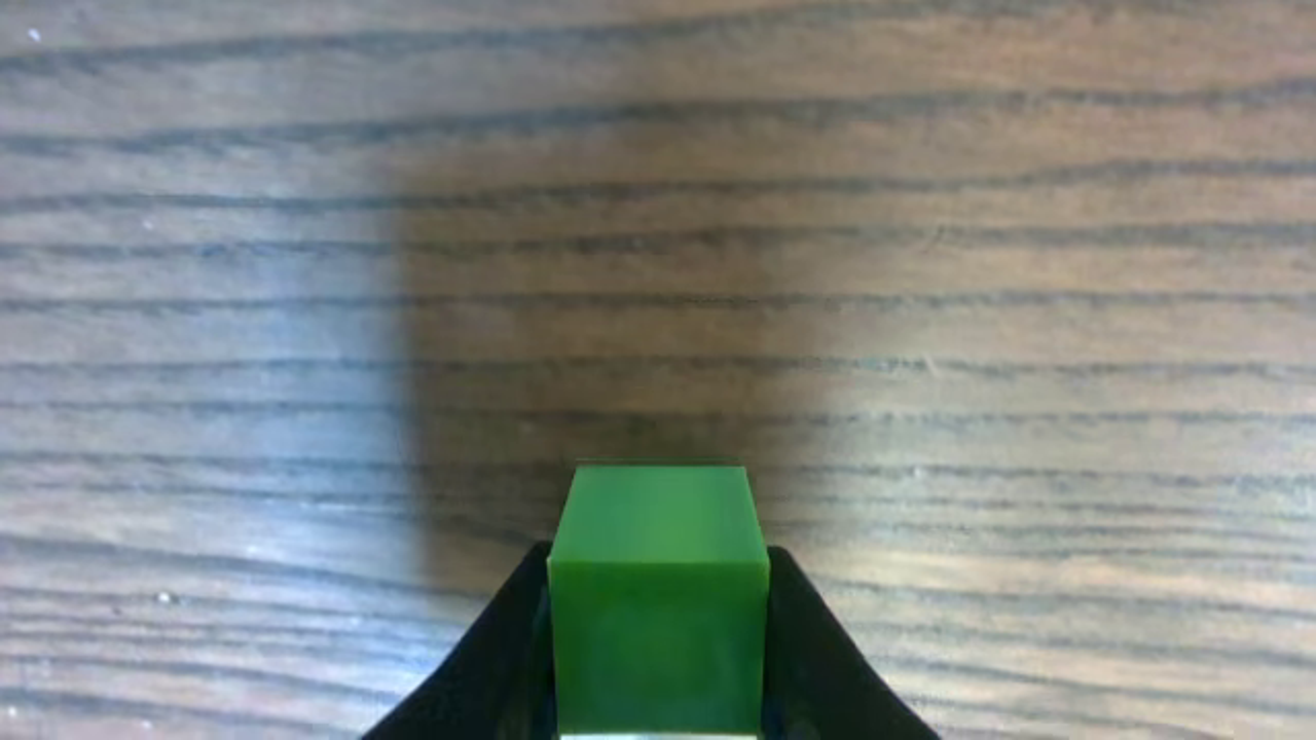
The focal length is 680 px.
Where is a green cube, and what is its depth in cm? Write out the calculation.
Location: (661, 553)
Opposite edges: (552, 599), (765, 599)
Apparent size = 765 - 552 = 213 px
Actual size ≈ 2.4 cm
Depth = focal length * actual size / apparent size = 680 * 2.4 / 213 = 7.7 cm
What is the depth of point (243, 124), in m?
0.092
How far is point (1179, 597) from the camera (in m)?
0.112
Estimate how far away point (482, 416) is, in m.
0.102
